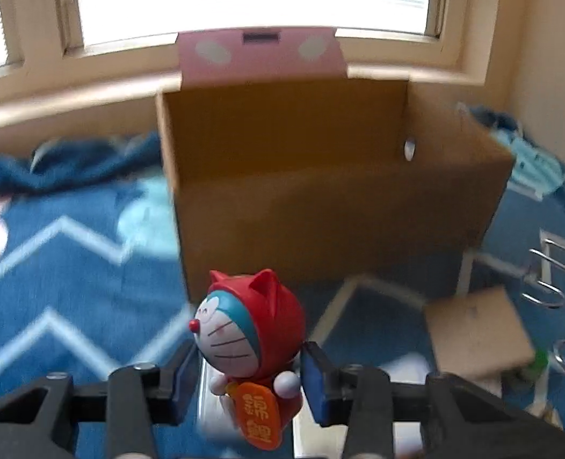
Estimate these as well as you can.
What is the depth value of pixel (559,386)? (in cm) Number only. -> 29.0
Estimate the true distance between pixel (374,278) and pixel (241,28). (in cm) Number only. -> 44.2
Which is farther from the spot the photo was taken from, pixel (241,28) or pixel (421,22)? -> pixel (421,22)
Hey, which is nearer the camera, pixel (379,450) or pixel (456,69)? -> pixel (379,450)
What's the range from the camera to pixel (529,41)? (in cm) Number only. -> 62.9
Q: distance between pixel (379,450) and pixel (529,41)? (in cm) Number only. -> 85.7
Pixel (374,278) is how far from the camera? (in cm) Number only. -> 39.4
